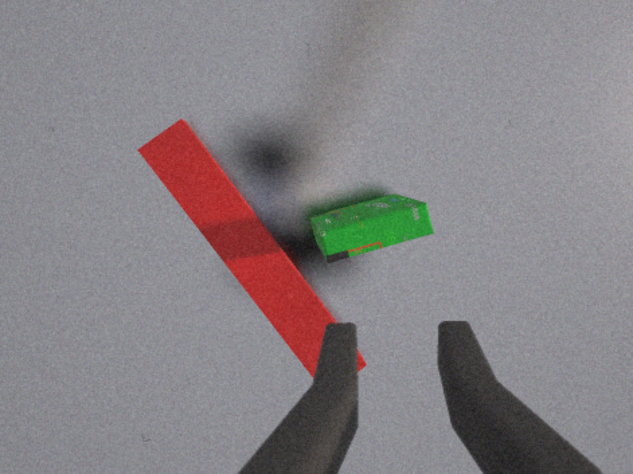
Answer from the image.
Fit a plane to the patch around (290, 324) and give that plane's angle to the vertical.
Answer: About 90°.
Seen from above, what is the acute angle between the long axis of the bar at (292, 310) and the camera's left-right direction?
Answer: About 54°.
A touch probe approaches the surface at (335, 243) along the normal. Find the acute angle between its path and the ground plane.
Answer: About 90°.
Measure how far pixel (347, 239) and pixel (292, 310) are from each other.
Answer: About 0.064 m.
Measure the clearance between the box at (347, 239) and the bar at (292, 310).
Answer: About 0.015 m.
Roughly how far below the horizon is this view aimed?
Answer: About 82°.
